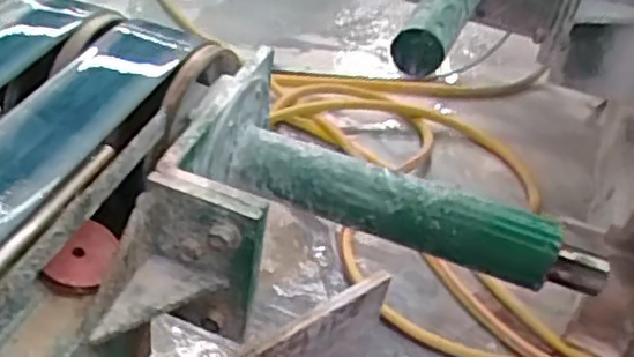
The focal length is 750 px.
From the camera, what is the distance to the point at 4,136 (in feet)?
2.506

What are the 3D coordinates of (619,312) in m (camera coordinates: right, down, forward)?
(0.604, 0.273, 1.658)

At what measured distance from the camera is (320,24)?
9.410ft

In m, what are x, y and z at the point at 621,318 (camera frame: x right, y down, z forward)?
(0.609, 0.285, 1.661)

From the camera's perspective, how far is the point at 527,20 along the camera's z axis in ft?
5.495

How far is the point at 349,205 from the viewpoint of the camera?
3.145 ft

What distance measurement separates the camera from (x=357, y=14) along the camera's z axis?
2.903 meters

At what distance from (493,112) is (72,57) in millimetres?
1789

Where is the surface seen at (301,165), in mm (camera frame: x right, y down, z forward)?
(-23, -17, 966)

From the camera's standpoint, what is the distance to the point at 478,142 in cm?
231.6

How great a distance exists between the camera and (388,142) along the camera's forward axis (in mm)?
2277

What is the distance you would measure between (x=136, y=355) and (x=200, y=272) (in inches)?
6.60

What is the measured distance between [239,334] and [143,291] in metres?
0.142

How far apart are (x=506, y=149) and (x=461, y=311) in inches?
29.81

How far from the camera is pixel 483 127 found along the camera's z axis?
239.5 centimetres

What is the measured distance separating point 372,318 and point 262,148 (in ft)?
1.312

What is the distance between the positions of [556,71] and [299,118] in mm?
731

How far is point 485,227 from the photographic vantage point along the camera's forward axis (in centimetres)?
94.7
